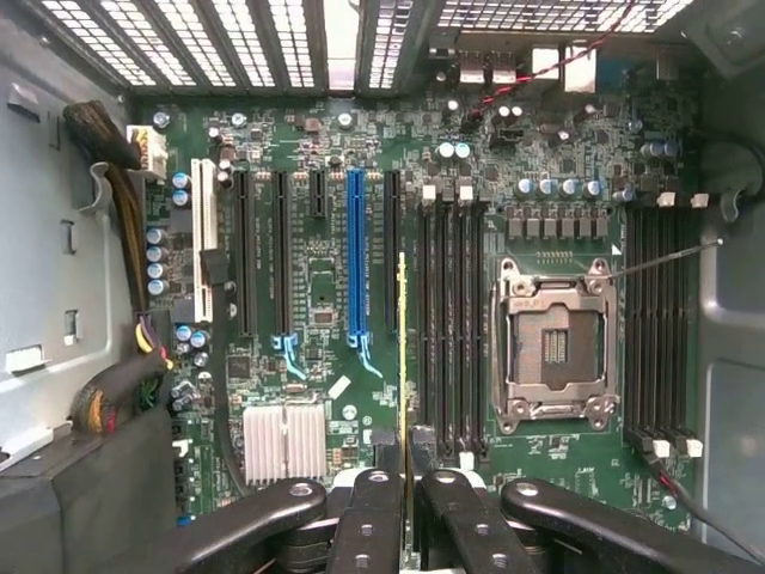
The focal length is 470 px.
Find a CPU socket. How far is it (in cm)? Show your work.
Pixel: (554, 322)
Edge pixels: (553, 277), (555, 418)
Size in the image = sqrt((555 - 553)^2 + (418 - 277)^2) = 141 px
Real size: about 8.3 cm
Distance = focal length * real size / size in the image = 470 * 8.3 / 141 = 27.7 cm
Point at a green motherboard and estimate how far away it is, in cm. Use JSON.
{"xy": [530, 188], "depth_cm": 26.9}
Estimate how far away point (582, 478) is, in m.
0.28
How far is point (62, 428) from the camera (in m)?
0.19
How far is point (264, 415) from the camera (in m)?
0.26
